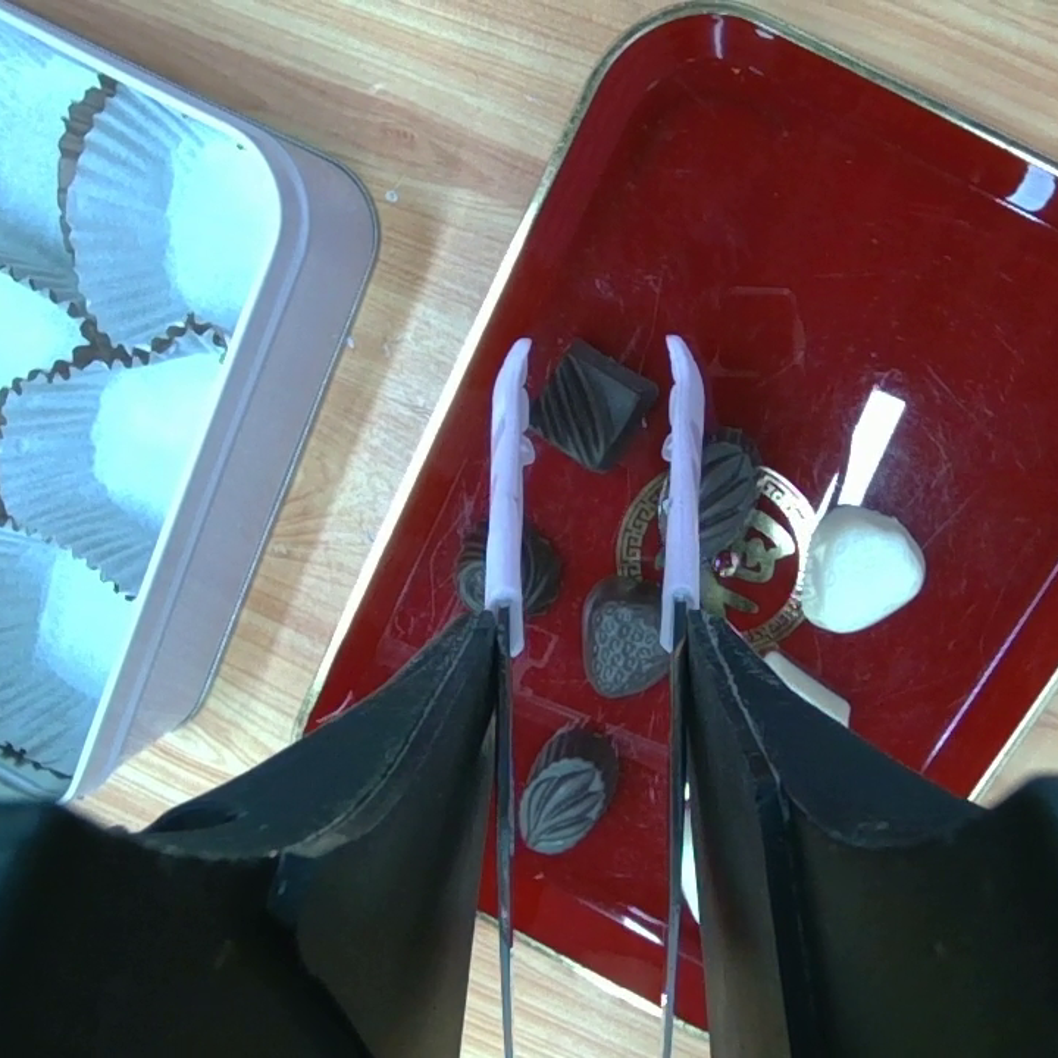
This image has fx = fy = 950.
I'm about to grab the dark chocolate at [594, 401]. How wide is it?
3 cm.

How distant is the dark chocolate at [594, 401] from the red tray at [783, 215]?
7 cm.

